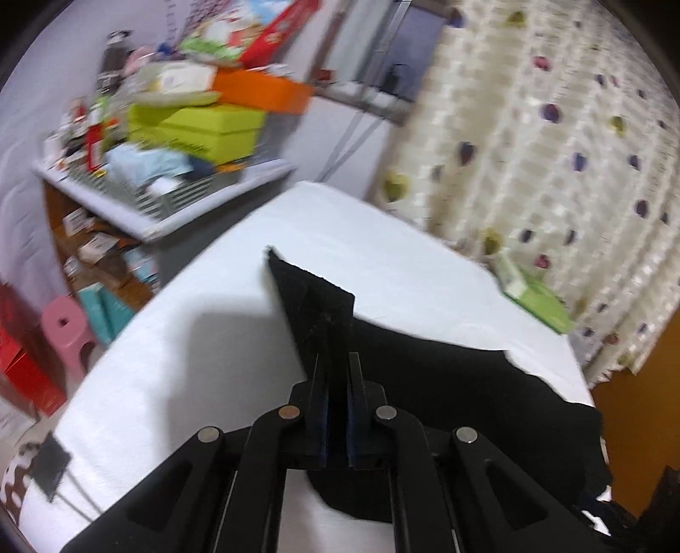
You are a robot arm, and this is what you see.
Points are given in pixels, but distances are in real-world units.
The spot at [371, 280] from the spot at [195, 102], distance? Tell me briefly.
=> Around 16.6 inches, point to point.
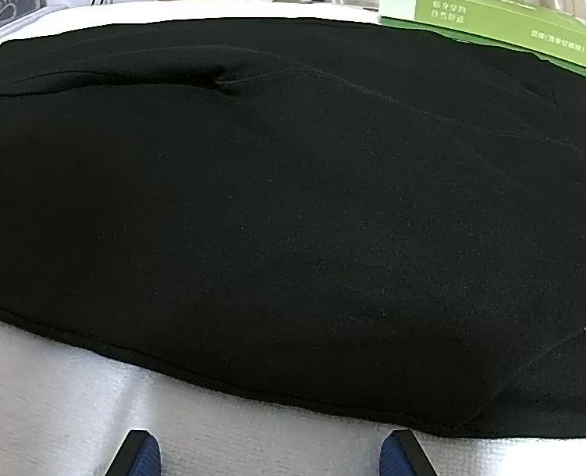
The spot at [257, 35] from the spot at [140, 76], distance? Tell me briefly.
=> Around 4.4 inches, point to point.
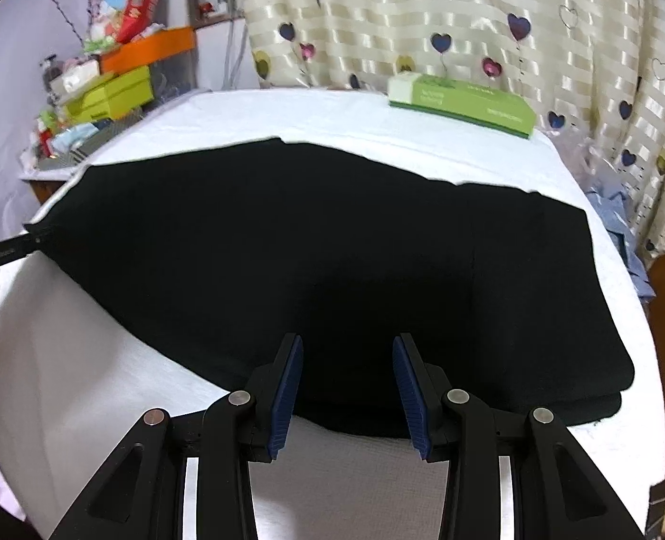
The spot at [457, 362] from the spot at [232, 175], distance? Tell me briefly.
=> Around 9.4 inches, point to point.
